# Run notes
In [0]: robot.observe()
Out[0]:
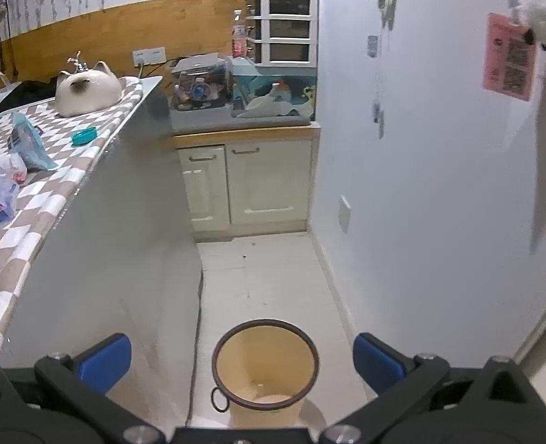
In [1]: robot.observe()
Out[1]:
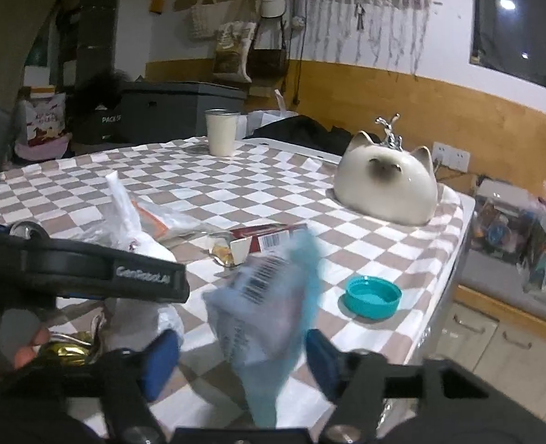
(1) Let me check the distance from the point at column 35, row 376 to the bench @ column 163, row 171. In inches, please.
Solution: 23.9 in
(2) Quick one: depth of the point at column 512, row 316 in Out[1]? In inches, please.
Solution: 30.4 in
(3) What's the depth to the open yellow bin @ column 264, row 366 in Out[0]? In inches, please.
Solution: 36.5 in
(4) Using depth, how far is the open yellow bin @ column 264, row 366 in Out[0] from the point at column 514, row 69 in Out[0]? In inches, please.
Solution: 36.2 in
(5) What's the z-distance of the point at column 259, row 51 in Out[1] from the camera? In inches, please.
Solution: 66.3 in
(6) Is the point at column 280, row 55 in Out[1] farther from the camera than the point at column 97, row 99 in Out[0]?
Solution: Yes
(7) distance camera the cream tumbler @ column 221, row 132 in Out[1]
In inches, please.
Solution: 30.5 in
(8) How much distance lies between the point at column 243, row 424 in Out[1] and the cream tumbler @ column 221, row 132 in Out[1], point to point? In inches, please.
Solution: 27.3 in
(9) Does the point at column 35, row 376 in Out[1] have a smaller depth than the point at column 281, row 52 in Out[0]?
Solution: Yes
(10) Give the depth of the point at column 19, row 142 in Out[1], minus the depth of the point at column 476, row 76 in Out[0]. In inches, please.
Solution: 57.3 in
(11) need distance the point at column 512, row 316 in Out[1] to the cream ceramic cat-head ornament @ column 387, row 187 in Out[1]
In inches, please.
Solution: 25.6 in
